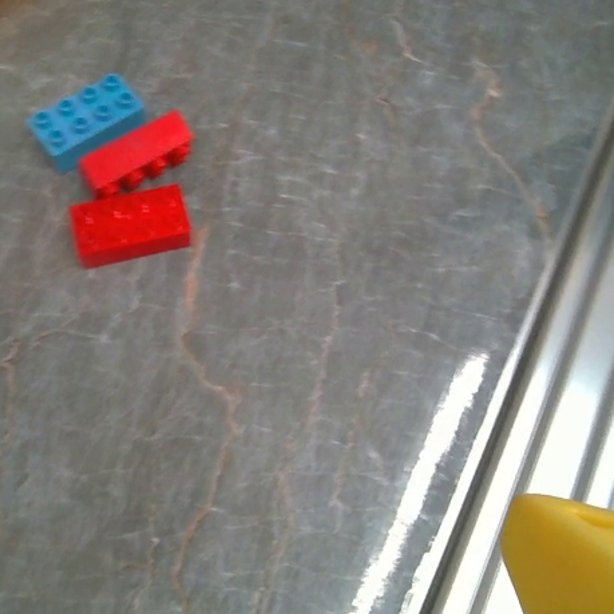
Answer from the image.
sideways and up-down TCP shift to the blue studded plastic brick:
left: 8.9 cm, then up: 4.6 cm
the blue studded plastic brick forward distance from tips along the gripper's pointing direction:
26.5 cm
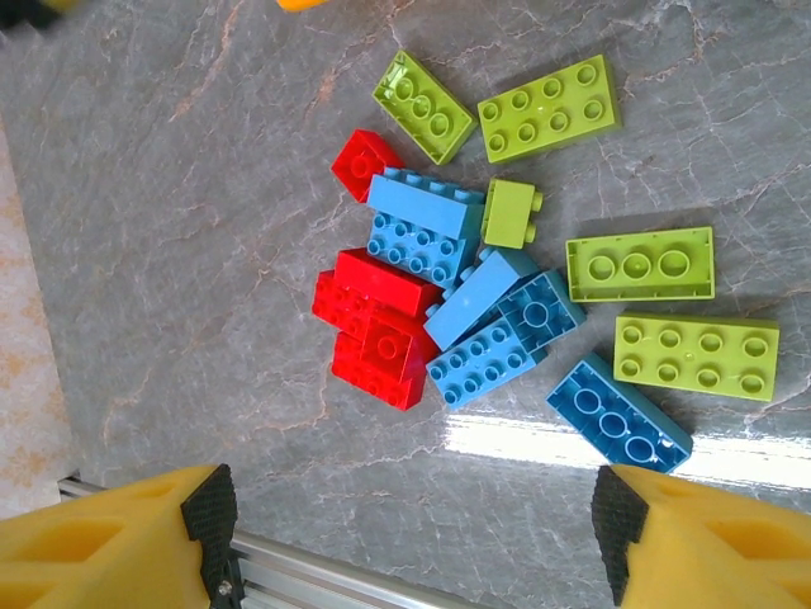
sideways and up-down TCP shift to the yellow-green brick at (570, 104):
right: 7.5 cm, then up: 5.4 cm
the yellow-green brick at (570, 104) forward distance from tips along the gripper's pointing direction:
18.0 cm
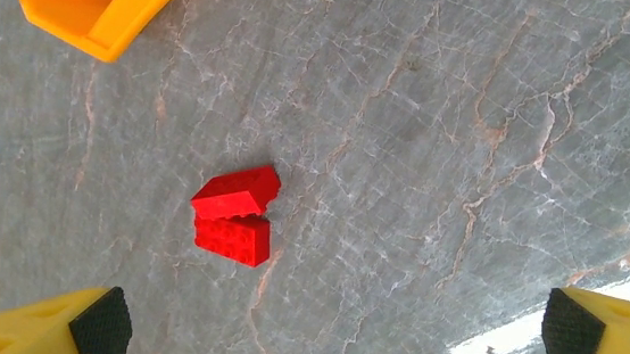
the red lego at (243, 192) forward distance from tips along the gripper's pointing direction:
19.6 cm
